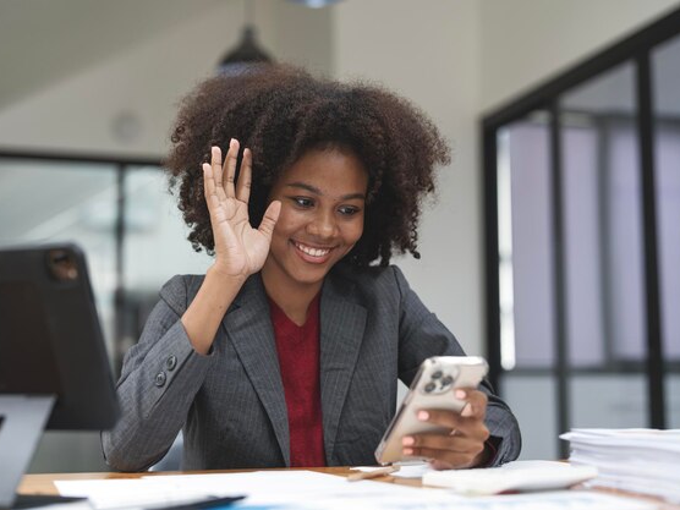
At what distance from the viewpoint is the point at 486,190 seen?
4.82m

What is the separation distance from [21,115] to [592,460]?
5.19m

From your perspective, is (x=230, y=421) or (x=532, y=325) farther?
(x=532, y=325)

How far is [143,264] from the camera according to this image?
6.07m

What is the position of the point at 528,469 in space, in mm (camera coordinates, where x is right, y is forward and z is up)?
(247, 1180, -280)

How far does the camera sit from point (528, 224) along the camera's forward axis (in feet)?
15.3

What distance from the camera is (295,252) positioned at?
173 cm

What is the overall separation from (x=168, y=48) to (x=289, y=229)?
15.5 ft

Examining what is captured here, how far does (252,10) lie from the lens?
637cm

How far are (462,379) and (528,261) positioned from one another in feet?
11.4

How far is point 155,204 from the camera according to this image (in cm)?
613

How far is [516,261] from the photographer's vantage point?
15.5ft

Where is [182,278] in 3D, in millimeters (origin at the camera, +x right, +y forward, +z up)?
(-299, 1715, -44)

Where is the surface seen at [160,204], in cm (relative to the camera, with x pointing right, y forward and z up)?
(-122, 612, 34)

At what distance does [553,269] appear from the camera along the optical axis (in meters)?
4.38

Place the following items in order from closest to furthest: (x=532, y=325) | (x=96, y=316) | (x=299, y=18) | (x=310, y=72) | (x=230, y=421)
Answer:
(x=96, y=316)
(x=230, y=421)
(x=310, y=72)
(x=532, y=325)
(x=299, y=18)

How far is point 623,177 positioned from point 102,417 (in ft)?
10.9

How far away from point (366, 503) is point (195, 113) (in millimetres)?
1050

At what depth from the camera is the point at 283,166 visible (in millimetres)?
1732

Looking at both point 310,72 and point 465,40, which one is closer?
point 310,72

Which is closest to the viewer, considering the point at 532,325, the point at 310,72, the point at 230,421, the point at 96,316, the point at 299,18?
the point at 96,316

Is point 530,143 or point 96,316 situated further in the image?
point 530,143

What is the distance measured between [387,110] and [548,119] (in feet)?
9.05
